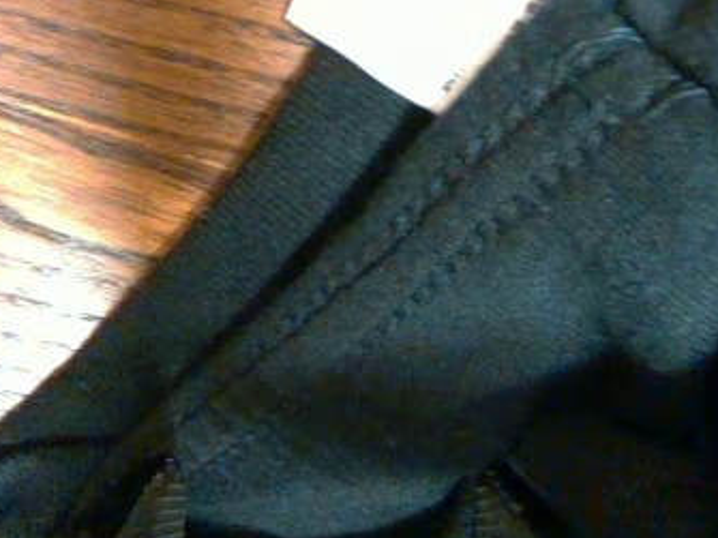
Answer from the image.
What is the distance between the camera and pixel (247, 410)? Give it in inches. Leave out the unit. 3.6
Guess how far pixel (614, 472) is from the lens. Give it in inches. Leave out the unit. 3.6
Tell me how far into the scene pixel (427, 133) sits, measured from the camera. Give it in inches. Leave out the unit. 3.2
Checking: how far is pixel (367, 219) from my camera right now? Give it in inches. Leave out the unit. 3.3
